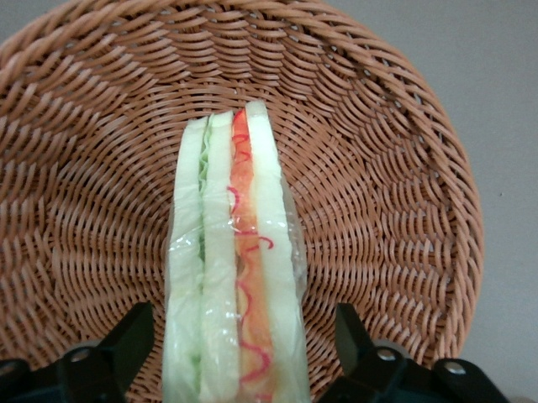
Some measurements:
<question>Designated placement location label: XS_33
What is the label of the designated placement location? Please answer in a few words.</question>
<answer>XS_33</answer>
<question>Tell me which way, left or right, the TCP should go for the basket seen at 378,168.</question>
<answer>right</answer>
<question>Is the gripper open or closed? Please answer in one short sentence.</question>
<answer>The gripper is open.</answer>
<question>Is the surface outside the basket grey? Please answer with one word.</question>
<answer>Yes</answer>
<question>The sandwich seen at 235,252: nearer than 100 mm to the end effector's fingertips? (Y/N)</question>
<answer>Y</answer>
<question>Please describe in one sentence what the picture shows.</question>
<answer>The picture shows a wrapped sandwich with white bread and green and orange-red fillings lying in a round brown woven basket, with the two black fingers of a gripper at the lower edge.</answer>
